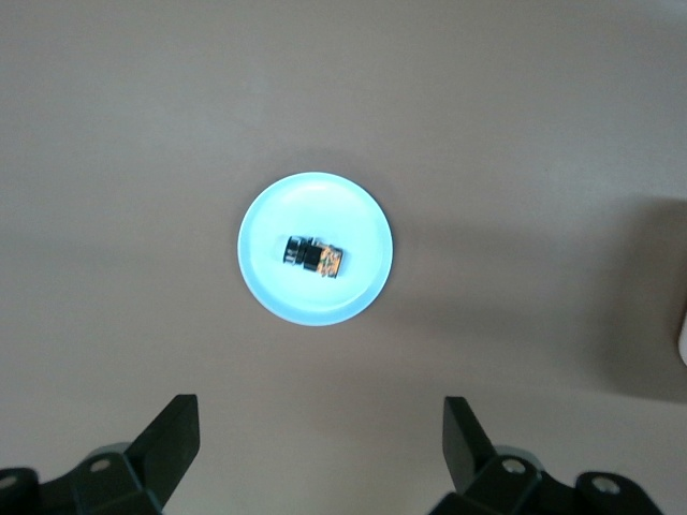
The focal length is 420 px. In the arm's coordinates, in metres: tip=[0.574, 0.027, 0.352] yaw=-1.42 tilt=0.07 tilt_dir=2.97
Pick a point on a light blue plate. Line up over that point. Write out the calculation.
Light blue plate: pixel (323, 206)
Going straight down, the gripper lands at: (345, 268)
Offset right in the picture ≈ -0.025 m
Offset up in the picture ≈ 0.077 m
Picture right, in the arm's axes = (cos(yaw), sin(yaw)) = (cos(-1.42), sin(-1.42)) = (0.150, -0.989)
Picture up, in the arm's axes = (-sin(yaw), cos(yaw)) = (0.989, 0.150)
Move = offset right · picture right + offset up · picture up = -0.025 · (0.150, -0.989) + 0.077 · (0.989, 0.150) = (0.072, 0.036) m
New position = tip + move = (0.574, 0.027) + (0.072, 0.036) = (0.646, 0.063) m
Length of the move = √(0.072² + 0.036²) = 0.080 m
Lined up to begin with (within 0.02 m)? 0.080 ≥ 0.02, so no
